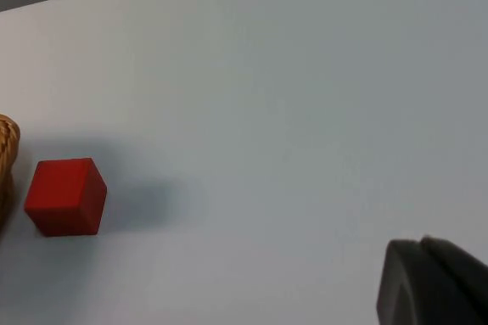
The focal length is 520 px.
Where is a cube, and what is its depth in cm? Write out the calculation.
Pixel: (65, 196)
Opposite edges: (26, 197), (105, 197)
Apparent span = 105 - 26 = 79 px
True span ~ 6.9 cm
Depth = focal length * true span / apparent span = 520 * 6.9 / 79 = 45.4 cm
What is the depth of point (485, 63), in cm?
52.9
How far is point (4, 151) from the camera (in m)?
0.43
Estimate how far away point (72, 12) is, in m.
0.70
